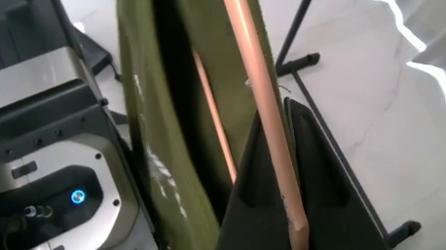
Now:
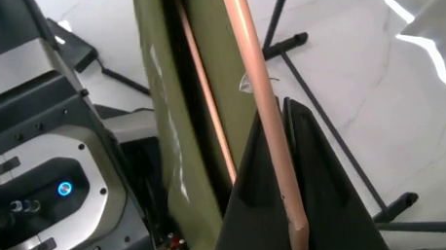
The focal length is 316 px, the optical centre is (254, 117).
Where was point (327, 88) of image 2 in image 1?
[336, 109]
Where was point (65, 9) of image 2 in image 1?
[84, 14]
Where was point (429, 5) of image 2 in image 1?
[442, 35]
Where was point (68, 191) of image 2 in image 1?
[81, 199]
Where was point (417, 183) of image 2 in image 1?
[420, 212]
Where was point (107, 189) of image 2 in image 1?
[120, 200]
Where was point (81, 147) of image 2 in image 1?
[98, 156]
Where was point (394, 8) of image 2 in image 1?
[407, 35]
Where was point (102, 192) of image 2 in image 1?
[115, 203]
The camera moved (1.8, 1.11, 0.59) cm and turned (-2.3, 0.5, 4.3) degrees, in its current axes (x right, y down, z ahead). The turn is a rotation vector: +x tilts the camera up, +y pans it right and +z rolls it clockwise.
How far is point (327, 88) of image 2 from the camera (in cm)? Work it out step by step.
Same point in image 1: (336, 109)
Lens distortion: small
With the camera's turn undone = (336, 109) rotated by (2.3, -0.5, -4.3) degrees = (332, 90)
Shift in x = 332 - 327 = 5 px, too small to triangulate
Depth by eye ≈ 120.0 cm
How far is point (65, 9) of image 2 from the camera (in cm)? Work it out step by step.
Same point in image 1: (84, 14)
Lens distortion: small
With the camera's turn undone = (84, 14) rotated by (2.3, -0.5, -4.3) degrees = (70, 13)
Shift in x = 70 - 65 = 5 px, too small to triangulate
Depth by eye ≈ 113.1 cm
